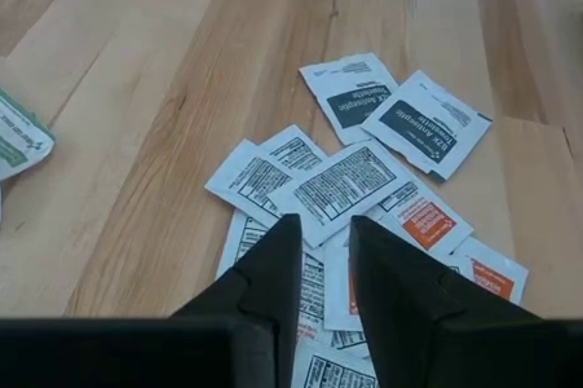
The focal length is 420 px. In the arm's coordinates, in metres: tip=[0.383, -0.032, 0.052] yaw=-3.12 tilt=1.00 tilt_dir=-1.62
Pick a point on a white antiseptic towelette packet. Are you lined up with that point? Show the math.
White antiseptic towelette packet: at (424, 124)
Spot straight below the gripper: (292, 307)
Offset right in the picture ≈ 0.069 m
Offset up in the picture ≈ 0.094 m
Picture right, in the arm's axes = (cos(yaw), sin(yaw)) = (cos(-3.12), sin(-3.12)) = (-1.000, -0.022)
Picture up, in the arm's axes = (-sin(yaw), cos(yaw)) = (0.022, -1.000)
Move = offset right × picture right + offset up × picture up = 0.069 × (-1.000, -0.022) + 0.094 × (0.022, -1.000) = (-0.067, -0.096) m
Target = tip + move = (0.383, -0.032) + (-0.067, -0.096) = (0.316, -0.128) m
Length of the move = √((-0.067)² + (-0.096)²) = 0.117 m
Lined up (within 0.02 m)? 0.117 ≥ 0.02, so no
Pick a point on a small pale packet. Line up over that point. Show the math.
Small pale packet: at (499, 274)
Spot straight below the gripper: (292, 307)
Offset right in the picture ≈ 0.087 m
Offset up in the picture ≈ 0.015 m
Picture right, in the arm's axes = (cos(yaw), sin(yaw)) = (cos(-3.12), sin(-3.12)) = (-1.000, -0.022)
Picture up, in the arm's axes = (-sin(yaw), cos(yaw)) = (0.022, -1.000)
Move = offset right × picture right + offset up × picture up = 0.087 × (-1.000, -0.022) + 0.015 × (0.022, -1.000) = (-0.087, -0.017) m
Target = tip + move = (0.383, -0.032) + (-0.087, -0.017) = (0.296, -0.049) m
Length of the move = √((-0.087)² + (-0.017)²) = 0.089 m
Already lined up (within 0.02 m)? 0.089 ≥ 0.02, so no
